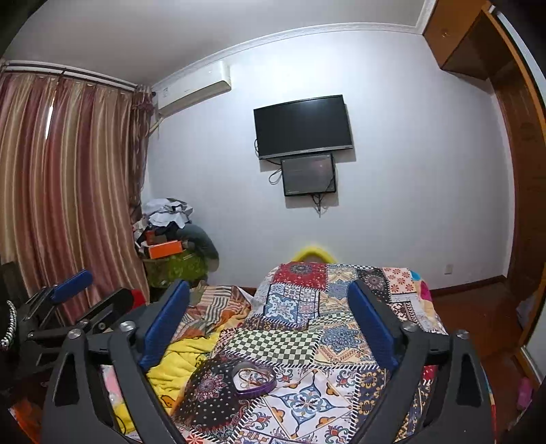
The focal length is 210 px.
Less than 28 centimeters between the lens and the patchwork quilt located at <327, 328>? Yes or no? No
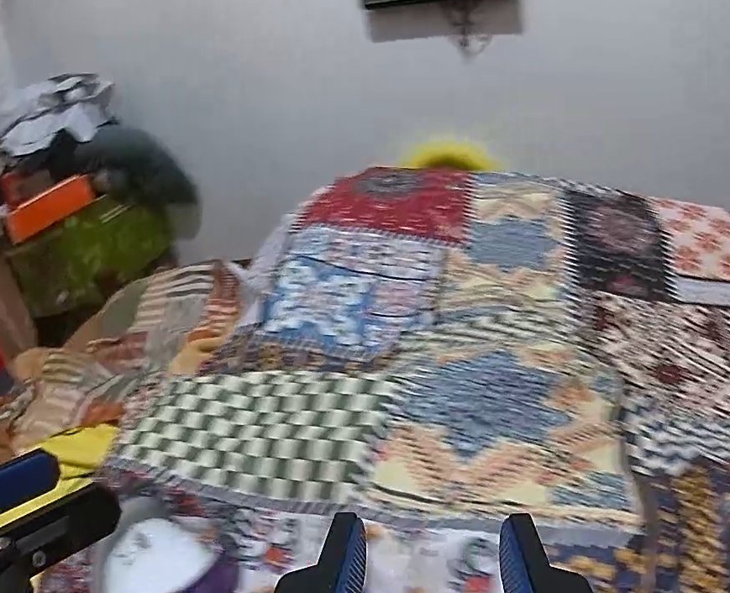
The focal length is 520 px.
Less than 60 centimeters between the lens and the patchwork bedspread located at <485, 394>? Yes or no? Yes
